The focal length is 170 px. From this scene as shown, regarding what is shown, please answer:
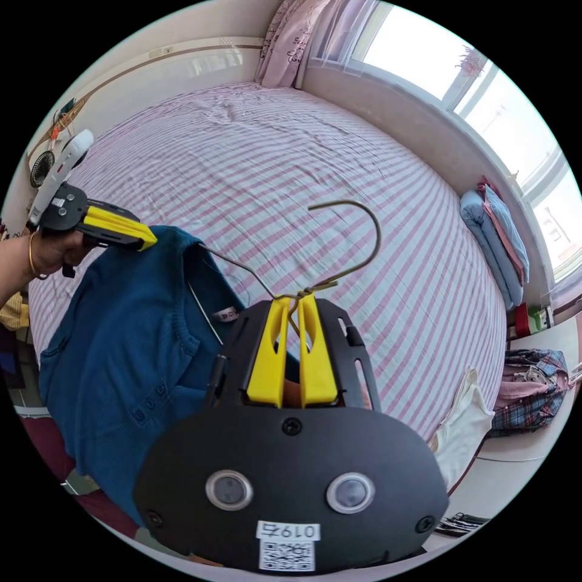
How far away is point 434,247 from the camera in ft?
1.117

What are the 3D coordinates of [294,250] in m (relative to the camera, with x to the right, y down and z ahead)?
(0.003, -0.069, 0.257)

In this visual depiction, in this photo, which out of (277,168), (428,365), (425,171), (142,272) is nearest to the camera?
(142,272)

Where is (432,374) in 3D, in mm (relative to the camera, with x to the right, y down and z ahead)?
(268, 152, 239)

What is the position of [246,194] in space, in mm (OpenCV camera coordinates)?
(-89, -190, 281)

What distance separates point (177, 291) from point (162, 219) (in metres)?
0.169

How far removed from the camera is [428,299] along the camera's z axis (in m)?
0.287

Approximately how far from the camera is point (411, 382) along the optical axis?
8.96 inches

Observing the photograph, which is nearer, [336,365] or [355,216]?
[336,365]

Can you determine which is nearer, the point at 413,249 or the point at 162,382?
the point at 162,382

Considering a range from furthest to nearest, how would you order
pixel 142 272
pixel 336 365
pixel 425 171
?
pixel 425 171 > pixel 142 272 > pixel 336 365

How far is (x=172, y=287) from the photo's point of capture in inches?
7.90

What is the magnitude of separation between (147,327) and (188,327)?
2.52 inches

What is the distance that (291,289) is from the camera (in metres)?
0.237

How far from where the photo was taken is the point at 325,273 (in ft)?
0.836

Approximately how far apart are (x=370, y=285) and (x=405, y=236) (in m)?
0.181

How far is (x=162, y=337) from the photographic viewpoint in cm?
17.8

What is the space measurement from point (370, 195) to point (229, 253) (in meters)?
0.344

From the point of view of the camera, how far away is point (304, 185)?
0.310 m

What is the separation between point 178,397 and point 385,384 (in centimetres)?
29.6

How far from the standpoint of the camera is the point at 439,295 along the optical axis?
299 mm

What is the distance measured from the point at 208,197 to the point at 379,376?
0.432m
